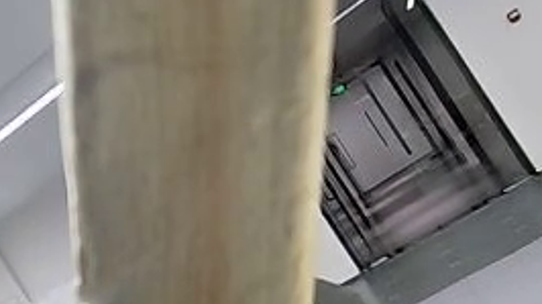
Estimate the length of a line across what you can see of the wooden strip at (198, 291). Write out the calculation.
Actual span ~ 2.4 cm
Edges: (80, 282), (309, 300)
Span in the image = sqrt((309 - 80)**2 + (300 - 282)**2) = 230 px
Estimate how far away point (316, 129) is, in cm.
6.1
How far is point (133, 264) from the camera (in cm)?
6.2
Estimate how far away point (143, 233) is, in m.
0.061
